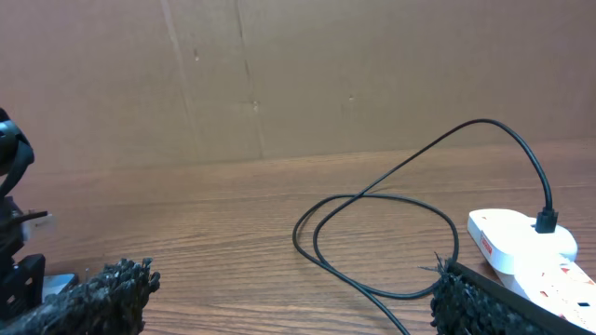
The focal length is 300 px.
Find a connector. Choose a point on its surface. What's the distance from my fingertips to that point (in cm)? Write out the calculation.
Where the fingertips would meet: at (294, 277), depth ~ 9.5 cm
Connector: at (547, 217), depth ~ 28.3 cm
Ahead = object depth - fingertip depth = 28.3 - 9.5 = 18.8 cm
Right of the fingertips ~ 23.9 cm
Down from the fingertips ~ 1.4 cm
Distance = sqrt(ahead**2 + right**2 + down**2) = sqrt(18.8**2 + 23.9**2 + 1.4**2) = 30.4 cm
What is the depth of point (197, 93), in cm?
59.8
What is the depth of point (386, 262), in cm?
33.7
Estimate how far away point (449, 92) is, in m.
0.536
